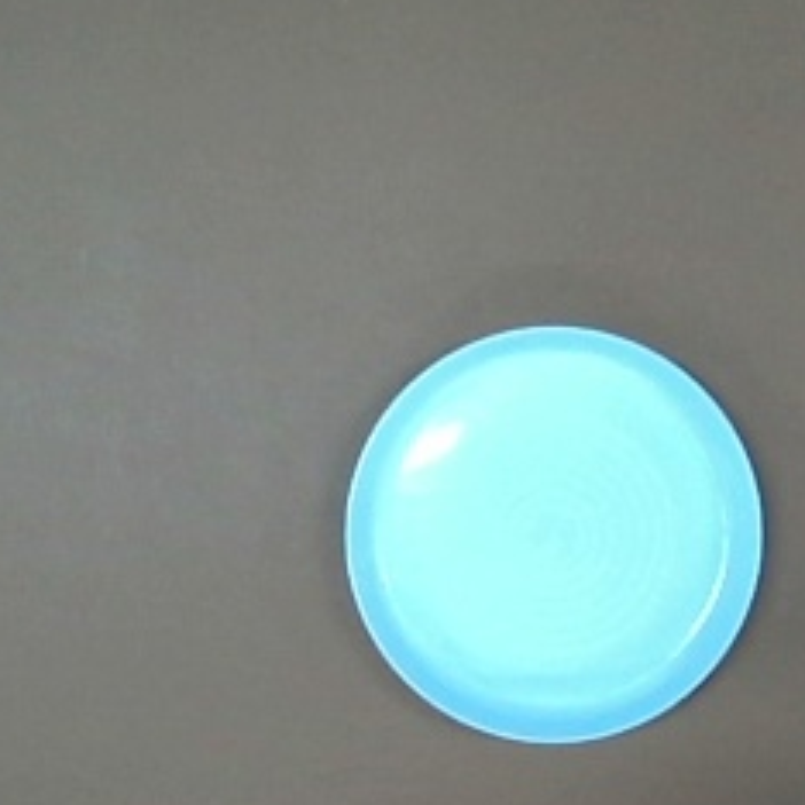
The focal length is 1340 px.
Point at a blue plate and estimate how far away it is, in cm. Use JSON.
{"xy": [555, 538], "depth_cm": 60.8}
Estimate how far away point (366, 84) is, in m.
0.60
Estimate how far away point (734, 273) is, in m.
0.60
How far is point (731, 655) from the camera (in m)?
0.62
